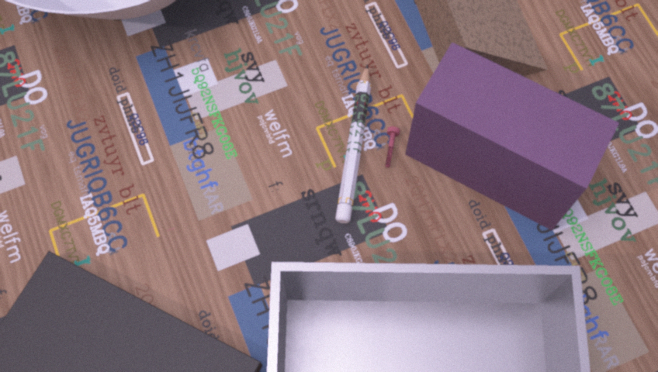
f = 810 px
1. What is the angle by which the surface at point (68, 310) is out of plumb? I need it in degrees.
90°
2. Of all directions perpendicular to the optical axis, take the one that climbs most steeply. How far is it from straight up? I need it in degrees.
69°
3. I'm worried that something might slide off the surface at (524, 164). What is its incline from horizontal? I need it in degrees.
90°
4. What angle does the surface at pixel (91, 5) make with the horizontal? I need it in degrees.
0°
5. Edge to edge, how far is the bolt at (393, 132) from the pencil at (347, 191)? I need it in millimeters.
13 mm
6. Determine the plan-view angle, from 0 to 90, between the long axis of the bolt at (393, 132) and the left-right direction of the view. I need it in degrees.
80°
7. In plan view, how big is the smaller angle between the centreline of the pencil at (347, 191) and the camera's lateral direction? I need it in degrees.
81°
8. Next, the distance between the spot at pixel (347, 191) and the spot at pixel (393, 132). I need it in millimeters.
45 mm
